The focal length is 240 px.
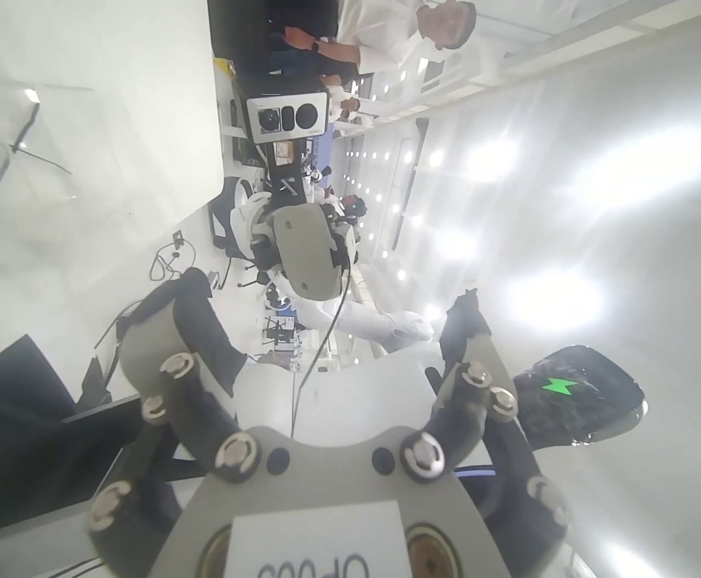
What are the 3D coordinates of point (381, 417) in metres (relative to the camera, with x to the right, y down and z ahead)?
(0.075, 0.218, 0.409)

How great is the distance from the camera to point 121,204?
0.298 metres

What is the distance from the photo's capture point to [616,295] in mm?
2787

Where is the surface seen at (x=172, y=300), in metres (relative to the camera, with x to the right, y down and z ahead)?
(-0.064, 0.005, 0.094)

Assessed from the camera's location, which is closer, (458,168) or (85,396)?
(85,396)

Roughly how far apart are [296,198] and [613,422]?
0.675 metres

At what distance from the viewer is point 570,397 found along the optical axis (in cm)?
48.4

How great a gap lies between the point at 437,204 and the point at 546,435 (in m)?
5.283

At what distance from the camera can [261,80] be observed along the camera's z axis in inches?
6.75

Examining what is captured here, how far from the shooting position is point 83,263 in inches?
9.89

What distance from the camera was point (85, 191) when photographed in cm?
24.9

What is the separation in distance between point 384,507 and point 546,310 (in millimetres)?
4410

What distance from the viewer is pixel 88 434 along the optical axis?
539 mm

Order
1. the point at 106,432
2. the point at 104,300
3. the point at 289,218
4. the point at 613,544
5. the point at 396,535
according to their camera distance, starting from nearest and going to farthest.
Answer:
the point at 396,535 → the point at 289,218 → the point at 106,432 → the point at 104,300 → the point at 613,544

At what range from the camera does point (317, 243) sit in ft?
0.483

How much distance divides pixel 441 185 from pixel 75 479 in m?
5.790

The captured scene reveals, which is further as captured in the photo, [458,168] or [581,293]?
[458,168]
